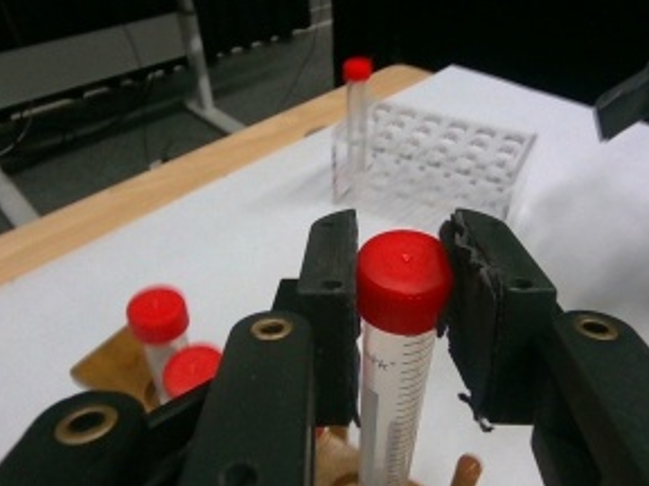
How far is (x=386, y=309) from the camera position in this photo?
90 mm

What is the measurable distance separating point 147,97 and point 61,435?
2286 mm

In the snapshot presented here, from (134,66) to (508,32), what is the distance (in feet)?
4.184

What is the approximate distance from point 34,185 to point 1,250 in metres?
1.378

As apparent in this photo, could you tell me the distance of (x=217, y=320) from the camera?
352mm

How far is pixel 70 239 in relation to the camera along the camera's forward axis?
18.06 inches

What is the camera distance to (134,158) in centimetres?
174.6

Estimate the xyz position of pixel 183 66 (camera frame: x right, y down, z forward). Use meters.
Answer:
(-0.649, -0.822, 2.309)

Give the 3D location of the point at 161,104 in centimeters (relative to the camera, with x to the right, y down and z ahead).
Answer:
(-67.3, -57.5, 207.0)

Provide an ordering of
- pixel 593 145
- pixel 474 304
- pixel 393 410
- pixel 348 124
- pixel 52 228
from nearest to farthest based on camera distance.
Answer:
pixel 474 304, pixel 393 410, pixel 348 124, pixel 52 228, pixel 593 145

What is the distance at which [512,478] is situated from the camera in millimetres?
256

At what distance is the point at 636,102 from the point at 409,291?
0.242 m

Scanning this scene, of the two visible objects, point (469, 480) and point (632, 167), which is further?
point (632, 167)

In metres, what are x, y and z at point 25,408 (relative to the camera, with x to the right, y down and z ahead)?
(-0.178, 0.099, 0.306)

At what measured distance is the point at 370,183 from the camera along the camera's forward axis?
42.1cm

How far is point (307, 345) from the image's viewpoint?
0.068m

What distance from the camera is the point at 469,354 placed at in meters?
0.085

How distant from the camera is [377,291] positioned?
3.50 inches

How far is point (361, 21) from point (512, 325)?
5.224 ft

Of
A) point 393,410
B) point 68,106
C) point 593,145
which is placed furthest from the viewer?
point 68,106

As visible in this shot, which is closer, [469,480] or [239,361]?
[239,361]

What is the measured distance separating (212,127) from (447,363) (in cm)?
173.9

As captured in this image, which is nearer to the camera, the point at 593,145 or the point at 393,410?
the point at 393,410
